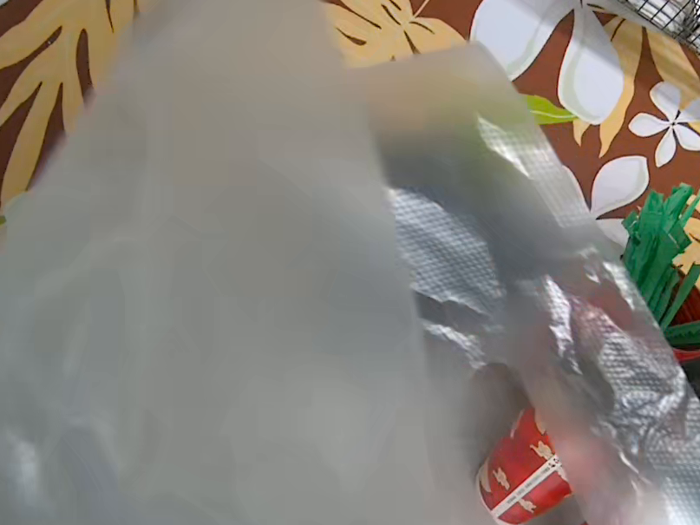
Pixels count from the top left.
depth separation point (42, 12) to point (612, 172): 9.0 inches
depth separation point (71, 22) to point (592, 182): 8.4 inches
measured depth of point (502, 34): 26.1 inches
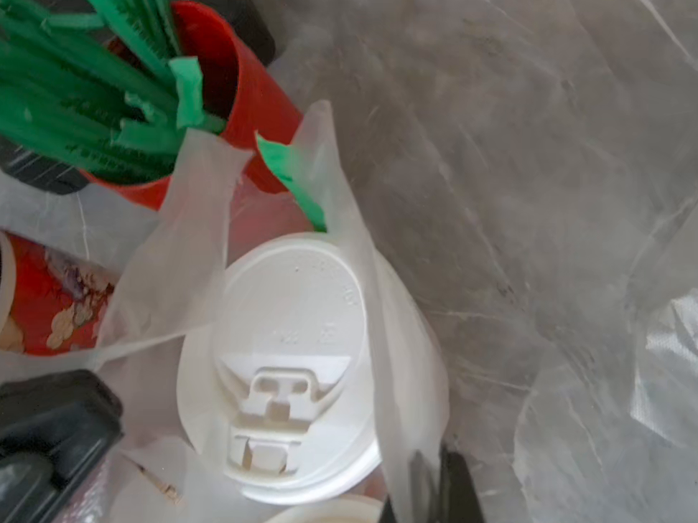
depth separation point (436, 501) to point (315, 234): 3.3 inches
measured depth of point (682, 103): 12.4 inches
